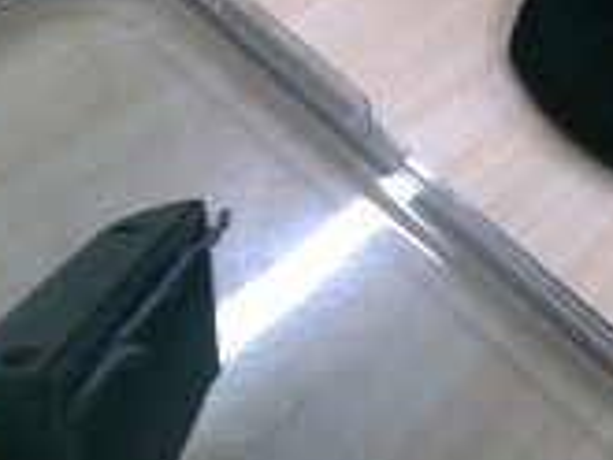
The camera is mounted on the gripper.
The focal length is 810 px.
Operator: Is the spot at (42, 5) further away from the camera than the spot at (50, 332)?
Robot: yes
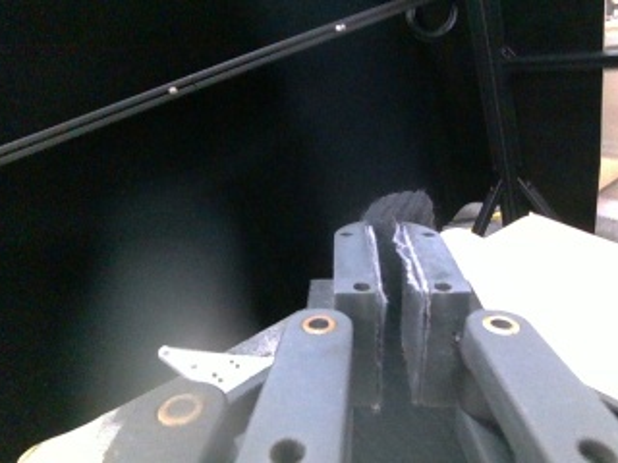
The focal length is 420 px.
Operator: Is the spot at (22, 137) further away from the camera than the spot at (387, 161)?
Robot: no
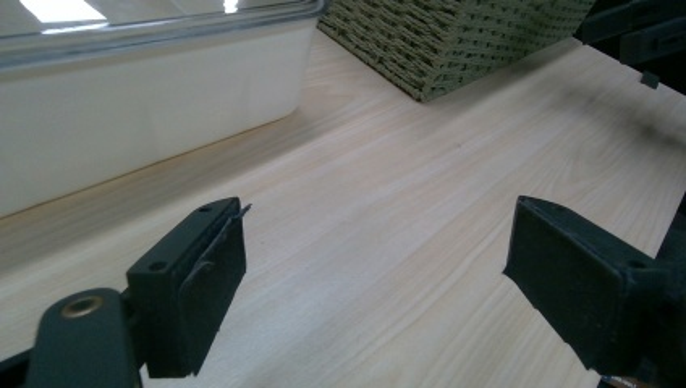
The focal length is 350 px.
Operator: Is the spot at (7, 243) further away from the camera than the spot at (562, 177)?
Robot: no
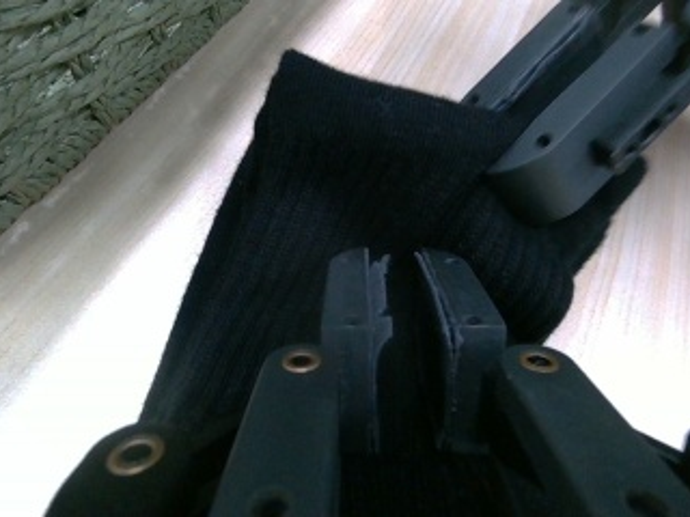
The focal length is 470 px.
Operator: Is the spot at (445, 154) further away from the camera than the spot at (578, 300)?
Robot: no
